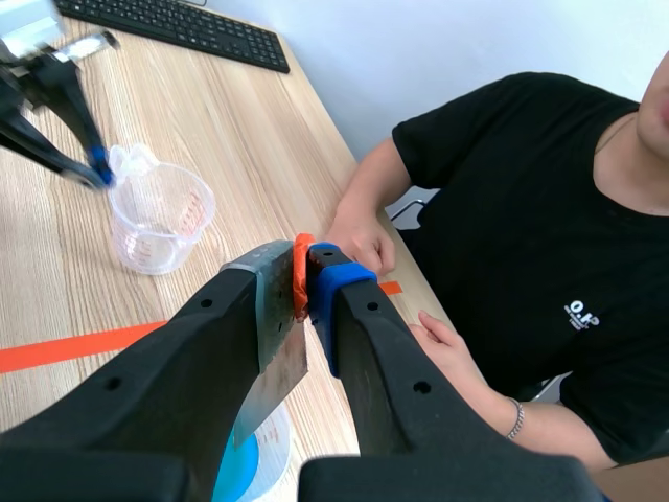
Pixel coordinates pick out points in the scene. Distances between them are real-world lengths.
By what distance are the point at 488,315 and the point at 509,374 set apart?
4.37 inches

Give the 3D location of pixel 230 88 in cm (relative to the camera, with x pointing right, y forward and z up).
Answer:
(-18.7, 68.9, 27.1)

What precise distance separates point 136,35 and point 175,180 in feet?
1.276

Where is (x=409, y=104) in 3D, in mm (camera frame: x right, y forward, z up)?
(154, 920, 326)

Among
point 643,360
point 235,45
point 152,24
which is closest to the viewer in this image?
point 643,360

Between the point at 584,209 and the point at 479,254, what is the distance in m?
0.152

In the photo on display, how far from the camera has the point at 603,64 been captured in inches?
29.83

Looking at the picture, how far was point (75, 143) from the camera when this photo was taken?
18.56 inches

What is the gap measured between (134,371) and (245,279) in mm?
36

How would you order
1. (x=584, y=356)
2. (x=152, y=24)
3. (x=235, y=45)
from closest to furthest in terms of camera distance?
(x=584, y=356)
(x=152, y=24)
(x=235, y=45)

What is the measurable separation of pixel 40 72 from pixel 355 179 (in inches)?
17.40

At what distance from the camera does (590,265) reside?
0.508 m

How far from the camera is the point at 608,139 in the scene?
50.2 cm

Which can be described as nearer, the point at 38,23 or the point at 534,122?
the point at 38,23

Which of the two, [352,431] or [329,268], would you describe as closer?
[329,268]

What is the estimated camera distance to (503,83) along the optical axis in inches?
24.00

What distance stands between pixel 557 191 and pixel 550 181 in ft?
0.056

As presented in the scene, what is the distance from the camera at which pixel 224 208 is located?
52.7cm

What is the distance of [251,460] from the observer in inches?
13.34

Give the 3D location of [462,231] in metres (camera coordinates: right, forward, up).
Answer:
(0.186, 0.626, 0.026)

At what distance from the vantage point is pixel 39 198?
0.411 m

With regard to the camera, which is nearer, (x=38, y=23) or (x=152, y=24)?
(x=38, y=23)

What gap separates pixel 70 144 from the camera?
1.533ft
